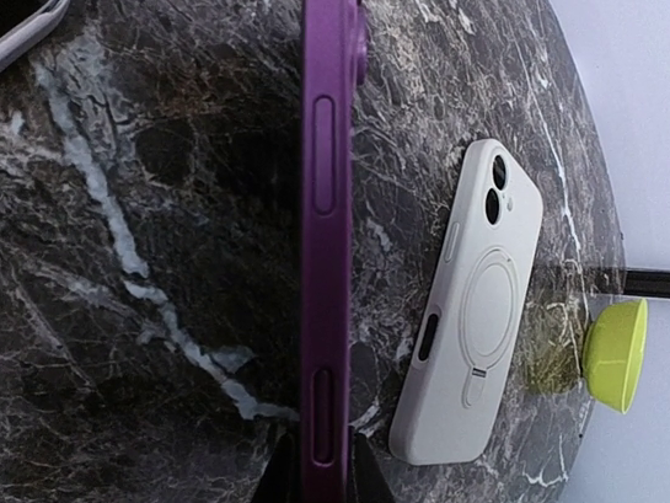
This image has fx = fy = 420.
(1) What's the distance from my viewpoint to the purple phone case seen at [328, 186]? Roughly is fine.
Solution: About 62mm from the camera.
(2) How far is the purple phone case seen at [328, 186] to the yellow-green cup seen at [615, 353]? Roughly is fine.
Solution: Best guess: 361mm.
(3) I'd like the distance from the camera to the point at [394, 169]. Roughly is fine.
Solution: 155mm or so.
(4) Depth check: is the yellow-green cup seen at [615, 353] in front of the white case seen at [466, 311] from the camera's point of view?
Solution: No.
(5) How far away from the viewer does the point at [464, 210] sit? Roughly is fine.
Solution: Somewhere near 173mm.
